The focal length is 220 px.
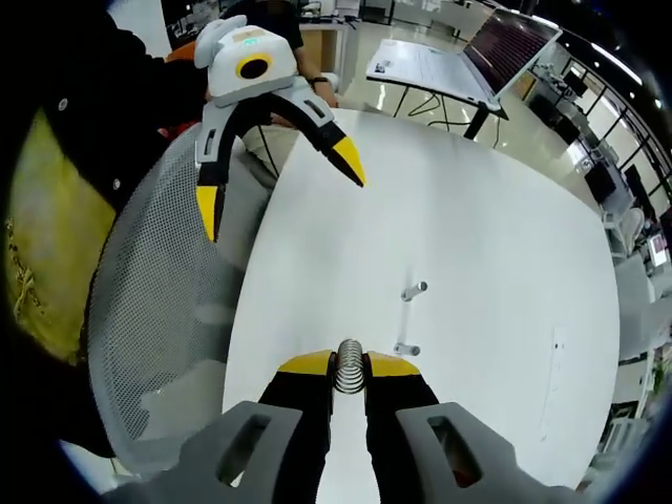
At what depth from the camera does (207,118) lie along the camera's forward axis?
0.473 ft

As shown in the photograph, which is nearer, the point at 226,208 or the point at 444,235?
the point at 226,208

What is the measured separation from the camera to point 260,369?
9.72 inches

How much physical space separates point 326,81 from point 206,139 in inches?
30.17

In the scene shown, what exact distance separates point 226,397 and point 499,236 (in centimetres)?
51.7

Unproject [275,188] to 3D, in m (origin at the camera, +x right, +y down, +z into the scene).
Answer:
(-0.115, -0.114, 0.347)

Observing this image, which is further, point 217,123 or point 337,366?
point 217,123

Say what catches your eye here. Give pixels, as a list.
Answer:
- grey mesh chair [159,316]

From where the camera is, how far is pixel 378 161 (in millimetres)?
383

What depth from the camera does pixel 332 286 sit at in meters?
0.294

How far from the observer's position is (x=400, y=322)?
11.04 inches

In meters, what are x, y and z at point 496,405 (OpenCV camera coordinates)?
(0.242, 0.239, 0.233)

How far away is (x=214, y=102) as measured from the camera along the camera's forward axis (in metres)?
0.135

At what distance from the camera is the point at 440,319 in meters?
0.284

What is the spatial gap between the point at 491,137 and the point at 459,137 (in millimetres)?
2020

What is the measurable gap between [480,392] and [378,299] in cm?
22.2

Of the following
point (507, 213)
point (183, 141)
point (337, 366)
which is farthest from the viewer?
point (507, 213)

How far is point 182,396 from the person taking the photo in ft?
0.616
